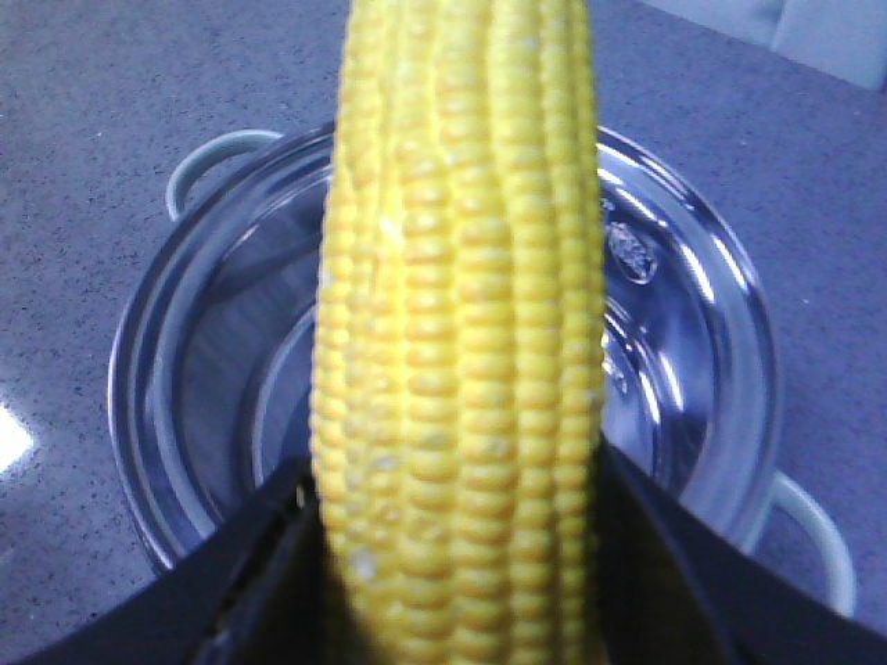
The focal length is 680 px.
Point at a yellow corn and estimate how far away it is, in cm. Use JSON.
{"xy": [458, 395], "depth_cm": 8.6}
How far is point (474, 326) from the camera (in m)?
0.087
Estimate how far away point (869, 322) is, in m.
0.395
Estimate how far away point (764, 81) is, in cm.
50.9
